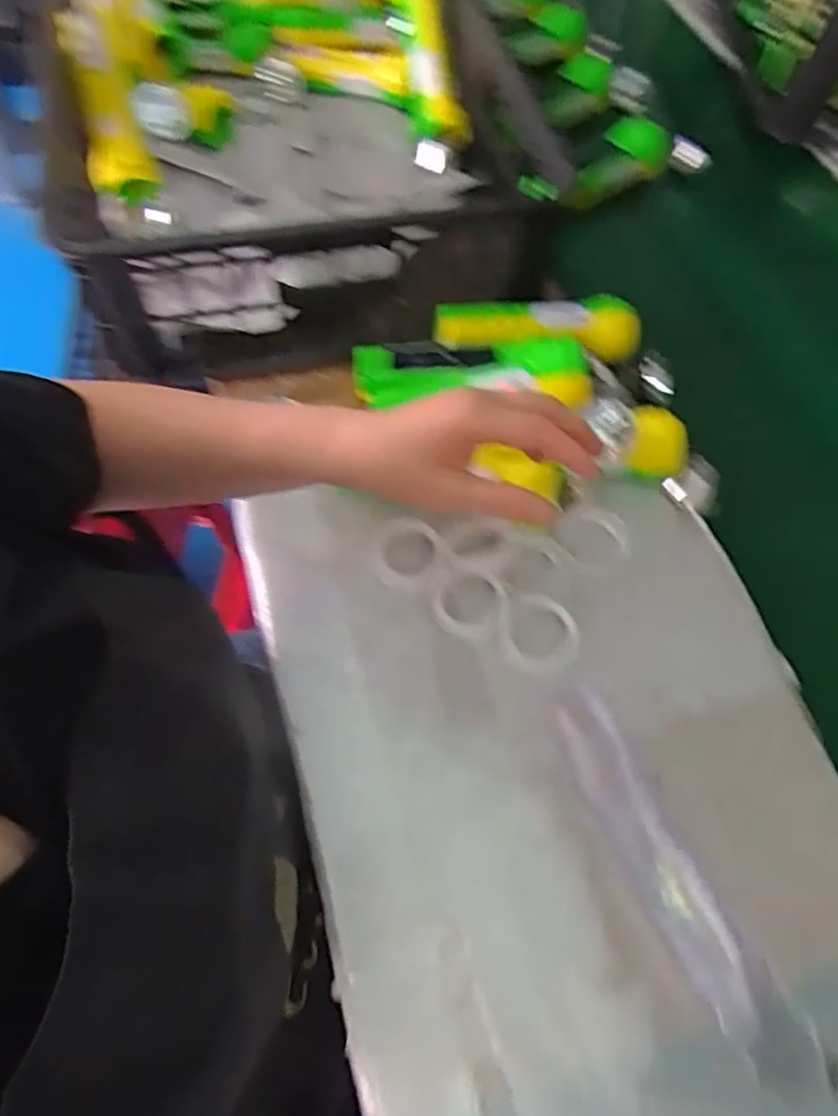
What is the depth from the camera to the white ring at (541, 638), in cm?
47.6
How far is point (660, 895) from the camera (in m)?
0.41
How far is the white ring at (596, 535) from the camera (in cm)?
51.2
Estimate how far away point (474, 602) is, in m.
0.47
